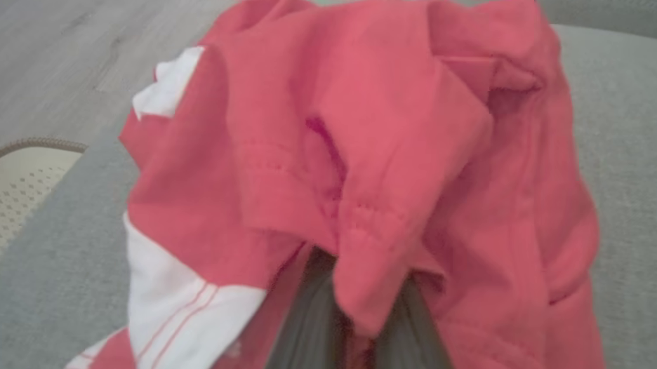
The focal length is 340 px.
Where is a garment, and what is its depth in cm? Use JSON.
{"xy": [397, 142], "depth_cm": 7.4}
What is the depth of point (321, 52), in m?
0.098
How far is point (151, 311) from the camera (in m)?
0.093
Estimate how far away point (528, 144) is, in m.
0.099
